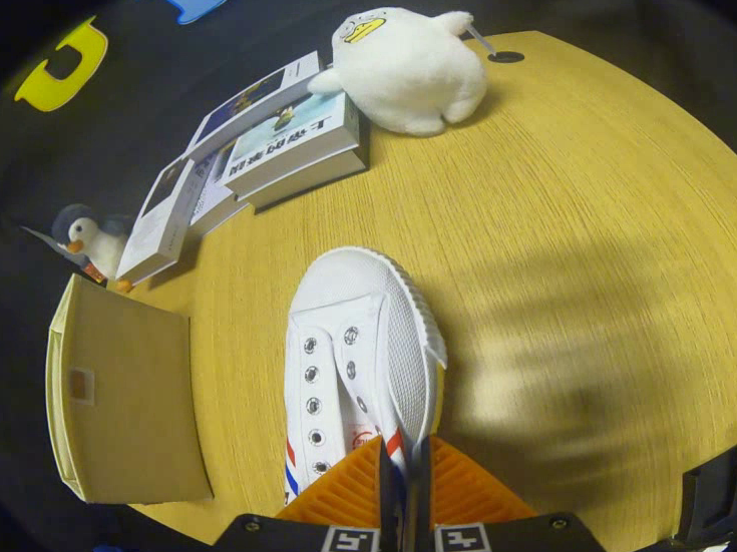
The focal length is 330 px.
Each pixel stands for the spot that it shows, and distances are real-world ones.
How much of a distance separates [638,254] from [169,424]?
48.1 cm

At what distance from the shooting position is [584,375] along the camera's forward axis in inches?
6.61

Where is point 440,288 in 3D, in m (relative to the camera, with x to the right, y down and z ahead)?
(0.055, 0.010, 0.246)

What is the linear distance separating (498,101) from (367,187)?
0.20 metres

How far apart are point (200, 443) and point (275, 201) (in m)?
0.36

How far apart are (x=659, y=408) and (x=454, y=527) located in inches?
7.06

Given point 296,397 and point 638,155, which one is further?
point 638,155

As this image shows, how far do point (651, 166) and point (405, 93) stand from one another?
0.24 m

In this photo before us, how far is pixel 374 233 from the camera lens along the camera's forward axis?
0.30 meters

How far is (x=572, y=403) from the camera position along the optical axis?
0.538 feet

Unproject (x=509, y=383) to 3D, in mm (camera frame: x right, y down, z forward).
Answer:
(92, 79, 190)

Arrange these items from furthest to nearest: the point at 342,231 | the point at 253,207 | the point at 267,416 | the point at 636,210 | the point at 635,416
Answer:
the point at 253,207 > the point at 342,231 > the point at 267,416 > the point at 636,210 > the point at 635,416

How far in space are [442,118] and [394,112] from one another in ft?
0.20

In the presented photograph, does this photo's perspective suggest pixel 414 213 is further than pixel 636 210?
Yes

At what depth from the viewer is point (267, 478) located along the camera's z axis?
0.814ft

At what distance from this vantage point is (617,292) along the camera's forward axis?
178mm

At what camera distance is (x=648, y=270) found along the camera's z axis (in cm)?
17.0

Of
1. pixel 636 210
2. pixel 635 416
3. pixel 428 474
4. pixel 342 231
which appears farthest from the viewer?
pixel 342 231

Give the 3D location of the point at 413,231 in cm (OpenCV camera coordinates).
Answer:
(3.8, -4.5, 28.3)

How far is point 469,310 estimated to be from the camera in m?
0.23

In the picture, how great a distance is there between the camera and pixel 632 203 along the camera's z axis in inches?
7.64

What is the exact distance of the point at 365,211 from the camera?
322 millimetres
